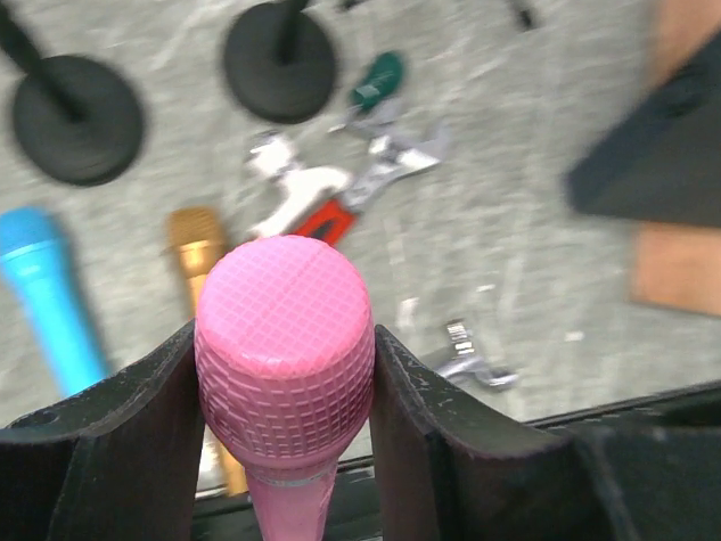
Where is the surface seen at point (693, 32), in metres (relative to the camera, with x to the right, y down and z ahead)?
(0.350, -0.252, 0.552)

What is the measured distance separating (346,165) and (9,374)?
334 mm

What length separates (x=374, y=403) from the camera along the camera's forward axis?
0.121m

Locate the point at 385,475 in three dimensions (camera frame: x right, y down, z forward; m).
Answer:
(0.005, 0.044, 0.106)

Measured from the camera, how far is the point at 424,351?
46.4 cm

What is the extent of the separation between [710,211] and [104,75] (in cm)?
56.1

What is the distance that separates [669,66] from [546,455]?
0.628m

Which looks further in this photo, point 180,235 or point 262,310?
point 180,235

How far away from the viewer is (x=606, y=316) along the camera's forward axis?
518 mm

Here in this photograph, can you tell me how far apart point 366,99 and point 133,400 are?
0.399 m

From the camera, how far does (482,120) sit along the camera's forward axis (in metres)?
0.493

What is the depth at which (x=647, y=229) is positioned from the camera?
523 mm

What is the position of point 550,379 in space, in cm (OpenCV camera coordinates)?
(18.4, 10.7, 49.7)

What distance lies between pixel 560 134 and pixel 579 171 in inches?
2.22

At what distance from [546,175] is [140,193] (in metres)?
0.387

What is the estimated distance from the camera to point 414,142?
0.457 metres

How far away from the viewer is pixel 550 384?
0.497m

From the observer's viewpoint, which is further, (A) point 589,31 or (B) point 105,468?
(A) point 589,31

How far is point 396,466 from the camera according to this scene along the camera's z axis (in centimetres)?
9.1

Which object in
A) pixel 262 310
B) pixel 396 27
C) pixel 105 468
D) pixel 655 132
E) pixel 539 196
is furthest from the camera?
pixel 539 196

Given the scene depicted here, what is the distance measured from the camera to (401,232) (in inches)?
18.26

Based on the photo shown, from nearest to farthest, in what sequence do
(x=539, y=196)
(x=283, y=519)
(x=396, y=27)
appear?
(x=283, y=519) → (x=396, y=27) → (x=539, y=196)

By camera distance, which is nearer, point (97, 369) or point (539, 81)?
point (97, 369)
